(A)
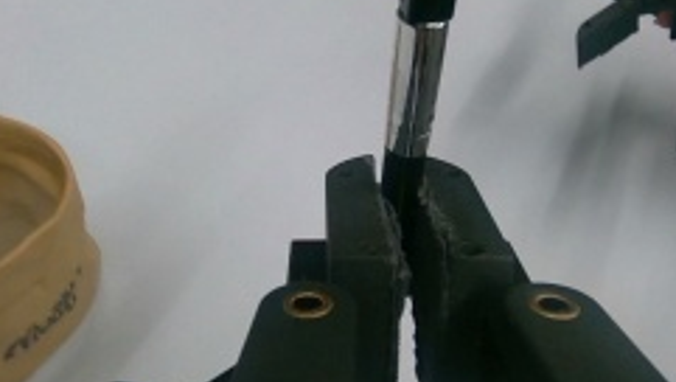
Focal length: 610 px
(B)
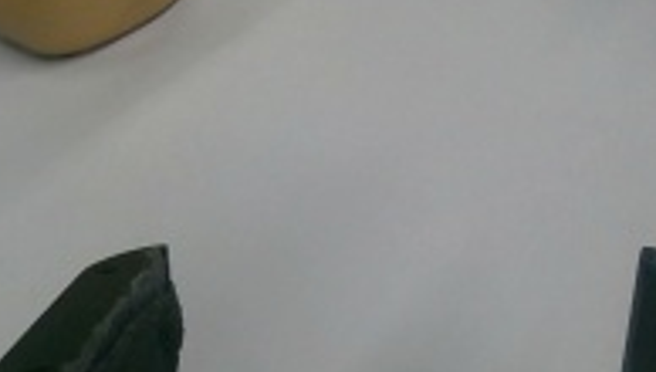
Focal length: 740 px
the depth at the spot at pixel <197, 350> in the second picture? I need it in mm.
It's 194 mm away.
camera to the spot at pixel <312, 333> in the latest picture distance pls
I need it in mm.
That's 201 mm.
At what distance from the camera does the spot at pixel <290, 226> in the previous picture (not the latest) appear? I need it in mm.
Roughly 309 mm.
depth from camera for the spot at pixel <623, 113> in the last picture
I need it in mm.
267 mm.
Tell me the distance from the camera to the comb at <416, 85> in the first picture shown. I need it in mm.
Looks like 87 mm.
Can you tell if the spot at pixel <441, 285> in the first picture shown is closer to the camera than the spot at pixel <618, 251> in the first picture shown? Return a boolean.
True
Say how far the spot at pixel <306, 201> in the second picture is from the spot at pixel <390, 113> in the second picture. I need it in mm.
About 49 mm.
